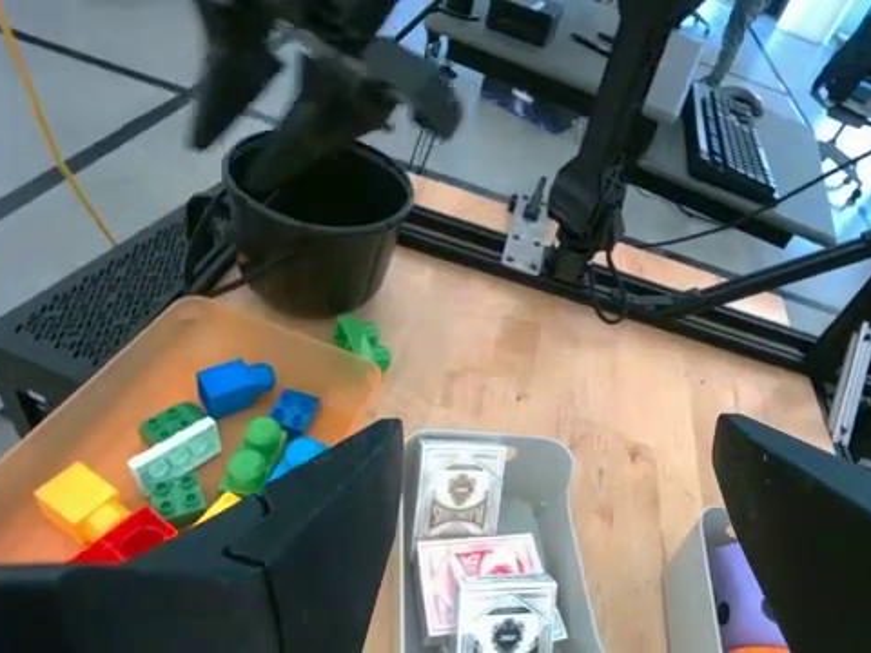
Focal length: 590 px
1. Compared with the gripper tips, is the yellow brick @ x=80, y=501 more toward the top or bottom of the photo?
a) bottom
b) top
a)
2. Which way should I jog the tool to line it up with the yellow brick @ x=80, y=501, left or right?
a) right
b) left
b)
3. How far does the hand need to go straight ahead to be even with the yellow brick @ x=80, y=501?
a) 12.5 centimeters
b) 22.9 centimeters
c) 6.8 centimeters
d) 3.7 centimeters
b)
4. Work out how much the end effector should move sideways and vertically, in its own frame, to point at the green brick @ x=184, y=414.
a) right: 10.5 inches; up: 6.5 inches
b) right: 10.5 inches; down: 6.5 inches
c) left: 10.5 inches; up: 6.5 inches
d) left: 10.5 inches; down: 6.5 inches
d)
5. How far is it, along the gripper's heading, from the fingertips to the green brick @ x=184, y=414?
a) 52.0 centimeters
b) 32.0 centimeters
b)
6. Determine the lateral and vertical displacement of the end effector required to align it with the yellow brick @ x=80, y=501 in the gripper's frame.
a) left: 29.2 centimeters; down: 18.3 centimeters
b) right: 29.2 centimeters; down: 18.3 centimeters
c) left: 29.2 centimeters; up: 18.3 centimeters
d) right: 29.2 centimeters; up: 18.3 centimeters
a)
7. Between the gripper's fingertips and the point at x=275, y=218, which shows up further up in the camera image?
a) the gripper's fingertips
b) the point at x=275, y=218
b)
